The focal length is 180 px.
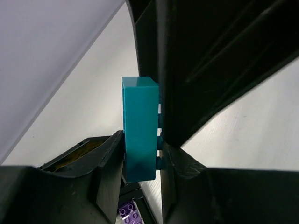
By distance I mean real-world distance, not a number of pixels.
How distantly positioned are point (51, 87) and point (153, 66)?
488 mm

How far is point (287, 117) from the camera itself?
0.34m

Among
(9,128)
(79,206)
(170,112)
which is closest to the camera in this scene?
(79,206)

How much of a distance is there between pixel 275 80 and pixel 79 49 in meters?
0.54

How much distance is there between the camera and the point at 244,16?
7.0cm

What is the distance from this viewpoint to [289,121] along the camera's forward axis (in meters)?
0.34

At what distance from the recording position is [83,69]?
534 mm

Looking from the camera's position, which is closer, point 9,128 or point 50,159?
point 50,159

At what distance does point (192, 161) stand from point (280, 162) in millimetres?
319

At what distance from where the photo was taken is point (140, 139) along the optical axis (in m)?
0.11

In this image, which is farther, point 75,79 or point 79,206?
point 75,79

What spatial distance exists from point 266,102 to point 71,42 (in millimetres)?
536

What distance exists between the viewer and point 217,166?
1.119 feet

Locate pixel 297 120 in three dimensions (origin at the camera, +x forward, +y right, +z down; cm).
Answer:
(33.8, 28.0, 1.1)

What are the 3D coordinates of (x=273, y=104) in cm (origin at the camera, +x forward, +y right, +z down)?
(36.1, 25.0, -2.1)

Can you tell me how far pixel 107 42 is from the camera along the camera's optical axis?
0.55 metres

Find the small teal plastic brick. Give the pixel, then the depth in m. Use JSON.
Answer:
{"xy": [139, 121], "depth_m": 0.103}

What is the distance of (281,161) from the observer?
319 millimetres
